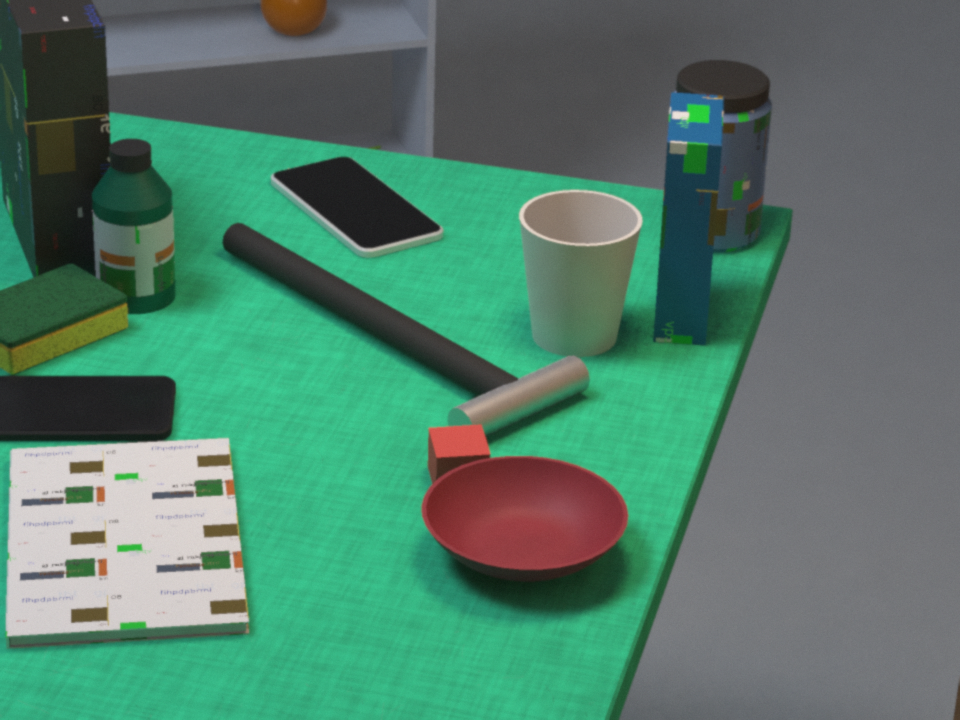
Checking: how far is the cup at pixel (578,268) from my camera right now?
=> 1.81 m.
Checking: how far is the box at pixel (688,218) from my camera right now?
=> 1.83 m.
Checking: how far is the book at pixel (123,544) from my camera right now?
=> 1.62 m.
